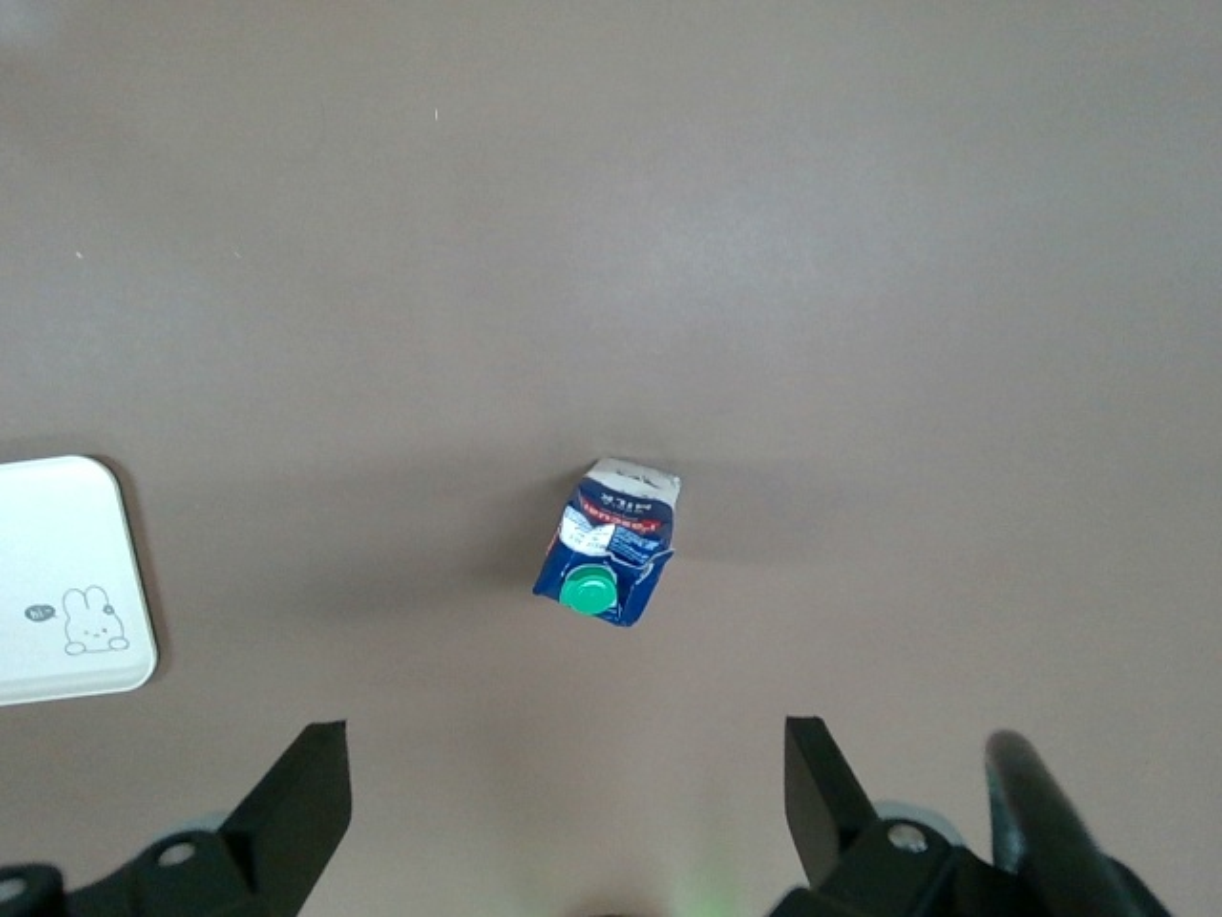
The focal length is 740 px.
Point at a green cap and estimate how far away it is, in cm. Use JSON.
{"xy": [587, 591], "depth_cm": 46.6}
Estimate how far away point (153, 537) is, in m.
0.661
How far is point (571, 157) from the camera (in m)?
0.595
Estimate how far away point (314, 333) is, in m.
0.626
